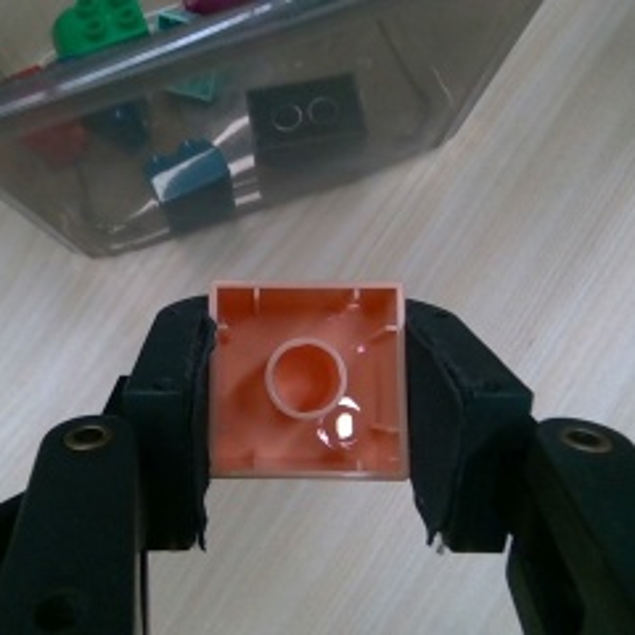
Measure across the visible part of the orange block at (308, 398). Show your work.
Real span ≈ 3.2 cm
Opposite edges: (308, 287), (308, 474)
Span in pixels = 474 - 287 = 187 px
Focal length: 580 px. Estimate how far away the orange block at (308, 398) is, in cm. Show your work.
Depth = focal length × real span / span in pixels = 580 × 3.2 / 187 = 9.9 cm
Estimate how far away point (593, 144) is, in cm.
26.3
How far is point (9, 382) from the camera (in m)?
0.25
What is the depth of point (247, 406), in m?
0.10
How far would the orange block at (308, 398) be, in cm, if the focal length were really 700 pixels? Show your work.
Depth = focal length × real span / span in pixels = 700 × 3.2 / 187 = 12.0 cm
